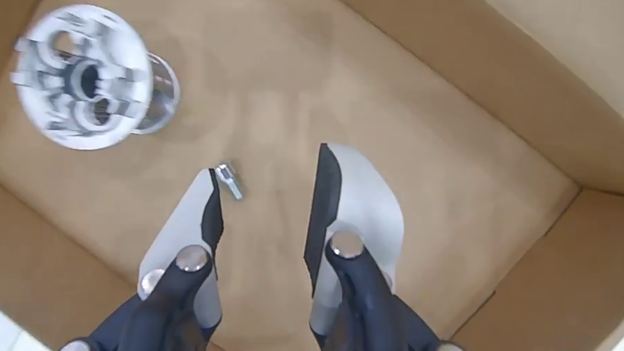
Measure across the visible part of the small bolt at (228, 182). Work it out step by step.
Actual size ≈ 2.1 cm
Edges: (222, 164), (235, 199)
Size in pixels = √((235 − 222)² + (199 − 164)²) = 37 px
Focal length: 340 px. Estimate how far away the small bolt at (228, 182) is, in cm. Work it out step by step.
Depth = focal length × actual size / size in pixels = 340 × 2.1 / 37 = 19.3 cm
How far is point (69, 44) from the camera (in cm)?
13.8
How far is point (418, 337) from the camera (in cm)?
7.3
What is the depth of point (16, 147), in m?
0.200
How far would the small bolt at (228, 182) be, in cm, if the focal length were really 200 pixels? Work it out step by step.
Depth = focal length × actual size / size in pixels = 200 × 2.1 / 37 = 11.4 cm
